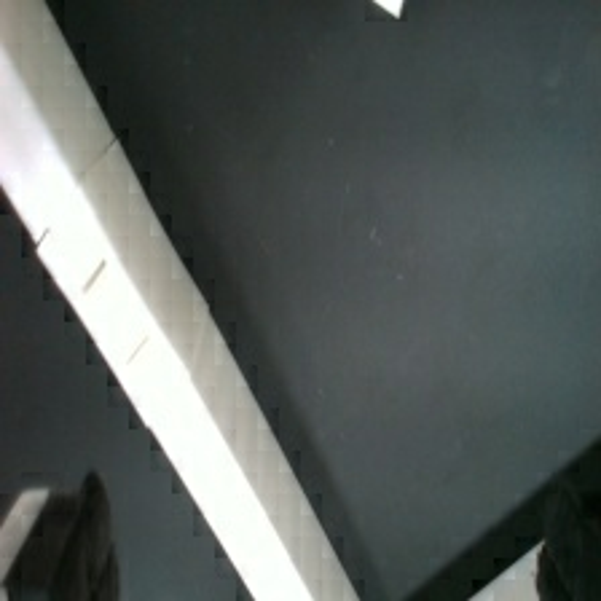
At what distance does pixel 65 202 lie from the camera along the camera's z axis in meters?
0.134

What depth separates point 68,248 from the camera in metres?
0.138

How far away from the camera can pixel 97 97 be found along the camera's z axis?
15.5 centimetres

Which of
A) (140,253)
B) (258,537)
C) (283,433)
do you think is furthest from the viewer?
(283,433)

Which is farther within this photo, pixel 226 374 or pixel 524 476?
pixel 524 476

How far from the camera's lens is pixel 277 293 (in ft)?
0.573

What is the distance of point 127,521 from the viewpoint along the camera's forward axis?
0.207 m

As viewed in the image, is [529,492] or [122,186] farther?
[529,492]

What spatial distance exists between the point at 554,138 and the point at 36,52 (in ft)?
0.588

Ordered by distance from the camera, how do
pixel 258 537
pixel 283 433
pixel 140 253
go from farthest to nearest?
pixel 283 433
pixel 258 537
pixel 140 253

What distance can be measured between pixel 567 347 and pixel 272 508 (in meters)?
0.130

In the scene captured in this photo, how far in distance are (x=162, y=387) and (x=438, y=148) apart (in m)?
0.113

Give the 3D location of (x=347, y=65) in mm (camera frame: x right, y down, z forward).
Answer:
(15, -46, 152)

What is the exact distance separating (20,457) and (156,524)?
0.064 m

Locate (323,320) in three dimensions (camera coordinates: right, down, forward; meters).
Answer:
(0.008, 0.006, 0.178)

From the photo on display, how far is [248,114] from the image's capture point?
156 millimetres

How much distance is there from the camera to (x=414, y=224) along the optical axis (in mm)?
167

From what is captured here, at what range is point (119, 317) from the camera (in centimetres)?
14.4

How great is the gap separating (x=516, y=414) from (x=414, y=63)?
0.101 m

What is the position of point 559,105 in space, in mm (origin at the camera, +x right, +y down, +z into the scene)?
(93, -39, 155)

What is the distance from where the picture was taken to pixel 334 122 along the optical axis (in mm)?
157

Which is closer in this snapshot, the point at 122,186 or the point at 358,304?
the point at 122,186

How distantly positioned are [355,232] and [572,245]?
0.282 ft
